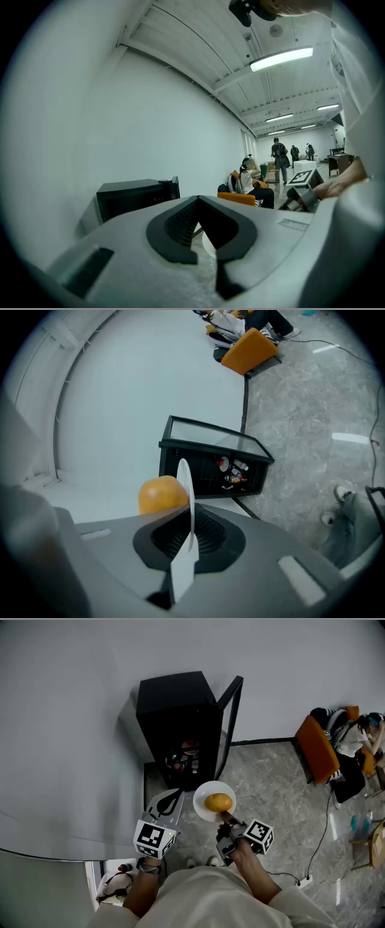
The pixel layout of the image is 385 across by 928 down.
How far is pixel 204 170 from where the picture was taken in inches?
57.07

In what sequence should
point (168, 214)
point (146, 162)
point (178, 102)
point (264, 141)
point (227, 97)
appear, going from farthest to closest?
point (264, 141) > point (227, 97) > point (178, 102) > point (146, 162) > point (168, 214)

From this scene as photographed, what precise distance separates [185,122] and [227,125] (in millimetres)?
1571

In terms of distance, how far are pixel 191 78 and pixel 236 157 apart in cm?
226.6

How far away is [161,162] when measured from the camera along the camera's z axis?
3.153ft

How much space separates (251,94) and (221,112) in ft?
3.68

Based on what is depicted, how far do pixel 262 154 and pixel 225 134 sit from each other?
4.37 meters

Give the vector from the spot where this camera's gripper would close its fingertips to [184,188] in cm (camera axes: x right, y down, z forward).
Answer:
(-12.8, 40.9, 100.2)

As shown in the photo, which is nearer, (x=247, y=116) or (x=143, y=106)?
(x=143, y=106)

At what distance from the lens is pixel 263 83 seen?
64.23 inches

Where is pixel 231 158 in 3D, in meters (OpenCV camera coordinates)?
(0.963, 0.153, 2.228)

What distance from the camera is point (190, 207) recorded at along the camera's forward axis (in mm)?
88

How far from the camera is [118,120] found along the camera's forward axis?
686 mm

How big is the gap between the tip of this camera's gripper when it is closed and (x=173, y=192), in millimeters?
425

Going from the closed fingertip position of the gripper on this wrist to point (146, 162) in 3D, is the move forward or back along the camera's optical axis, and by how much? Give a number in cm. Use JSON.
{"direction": "forward", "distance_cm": 73.2}

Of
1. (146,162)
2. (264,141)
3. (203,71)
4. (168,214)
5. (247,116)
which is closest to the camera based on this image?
(168,214)

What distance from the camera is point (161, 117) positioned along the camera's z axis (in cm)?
104.1

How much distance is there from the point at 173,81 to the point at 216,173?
5.916ft

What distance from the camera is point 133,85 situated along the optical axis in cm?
80.6

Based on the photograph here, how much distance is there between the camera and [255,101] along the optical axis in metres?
2.41

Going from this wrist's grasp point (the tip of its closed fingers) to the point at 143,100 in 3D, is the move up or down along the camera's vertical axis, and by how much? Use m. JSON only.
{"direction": "up", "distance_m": 0.674}

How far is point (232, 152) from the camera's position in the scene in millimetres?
2341

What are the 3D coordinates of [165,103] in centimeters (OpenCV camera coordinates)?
(-38.4, -66.4, 109.9)

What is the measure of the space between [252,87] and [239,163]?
2.21 m

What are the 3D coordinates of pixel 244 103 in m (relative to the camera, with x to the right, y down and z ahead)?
(1.732, -1.672, 2.604)

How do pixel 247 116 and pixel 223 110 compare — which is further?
pixel 247 116

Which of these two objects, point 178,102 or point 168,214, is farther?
point 178,102
